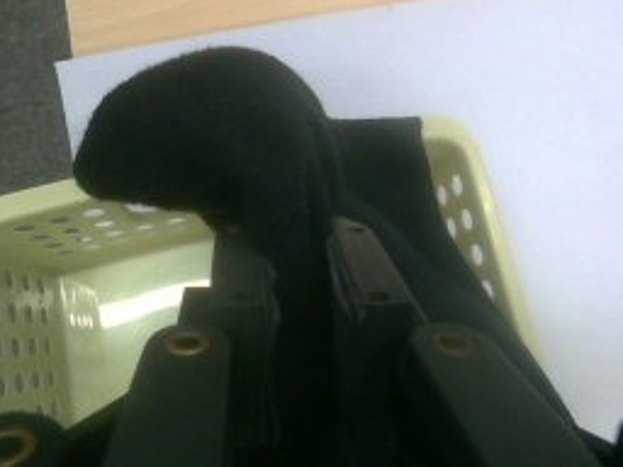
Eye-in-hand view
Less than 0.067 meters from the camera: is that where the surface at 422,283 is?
nope

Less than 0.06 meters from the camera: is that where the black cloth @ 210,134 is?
nope

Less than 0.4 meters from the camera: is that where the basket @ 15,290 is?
yep

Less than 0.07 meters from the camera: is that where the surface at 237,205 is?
nope

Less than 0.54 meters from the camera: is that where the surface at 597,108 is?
yep

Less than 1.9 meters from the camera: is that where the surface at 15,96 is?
yep

